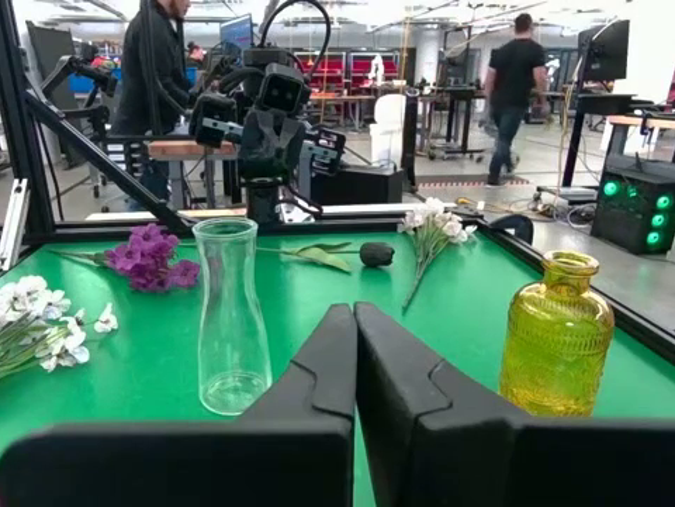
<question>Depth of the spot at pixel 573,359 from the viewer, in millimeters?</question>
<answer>310</answer>
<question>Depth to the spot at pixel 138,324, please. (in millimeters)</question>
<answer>486</answer>
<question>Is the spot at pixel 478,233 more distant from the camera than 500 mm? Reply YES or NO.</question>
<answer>YES</answer>
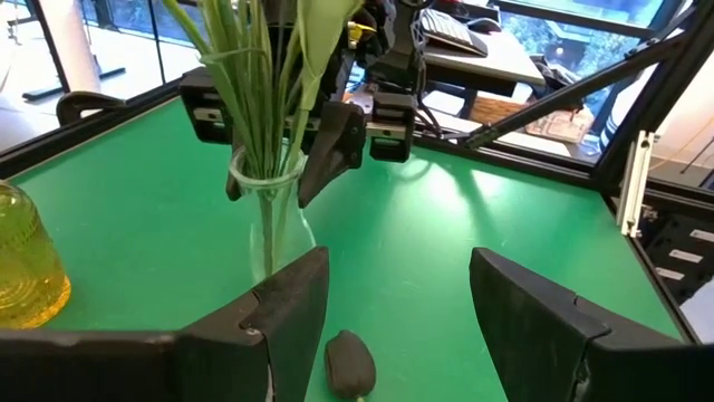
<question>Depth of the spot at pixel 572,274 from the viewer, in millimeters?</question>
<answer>407</answer>
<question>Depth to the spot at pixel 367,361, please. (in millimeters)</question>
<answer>255</answer>
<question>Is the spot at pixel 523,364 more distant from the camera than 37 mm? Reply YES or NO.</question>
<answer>YES</answer>
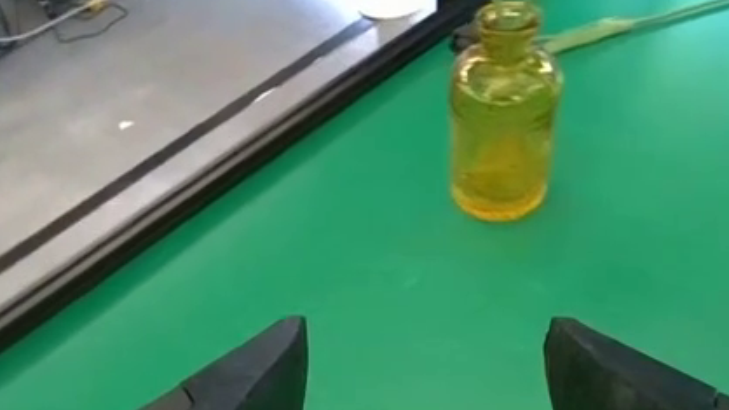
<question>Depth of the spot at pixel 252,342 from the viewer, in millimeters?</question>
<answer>94</answer>
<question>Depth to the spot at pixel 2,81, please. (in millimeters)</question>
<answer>2736</answer>
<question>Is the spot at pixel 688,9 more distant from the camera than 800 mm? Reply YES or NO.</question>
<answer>NO</answer>
